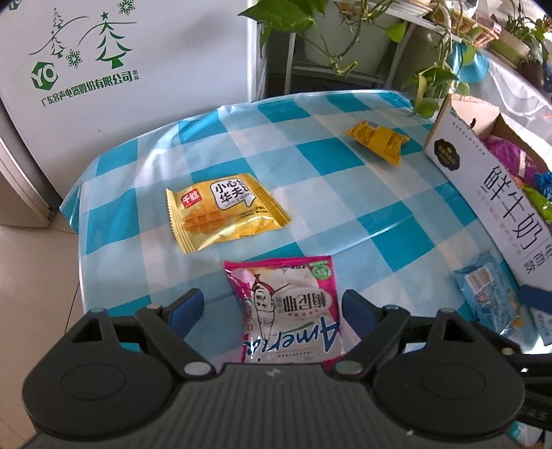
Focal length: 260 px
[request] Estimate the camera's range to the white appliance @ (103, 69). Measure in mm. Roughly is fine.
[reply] 243
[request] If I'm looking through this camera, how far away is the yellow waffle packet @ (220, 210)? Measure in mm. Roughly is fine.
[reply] 185
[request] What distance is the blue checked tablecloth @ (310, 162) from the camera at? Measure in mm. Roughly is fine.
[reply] 243
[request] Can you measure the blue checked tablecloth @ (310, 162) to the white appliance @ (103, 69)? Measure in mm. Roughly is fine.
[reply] 313
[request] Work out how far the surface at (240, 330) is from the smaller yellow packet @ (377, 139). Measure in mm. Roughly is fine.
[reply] 228
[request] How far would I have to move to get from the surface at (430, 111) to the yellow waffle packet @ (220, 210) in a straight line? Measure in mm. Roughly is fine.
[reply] 362
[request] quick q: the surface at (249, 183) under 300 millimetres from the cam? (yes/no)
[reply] Yes
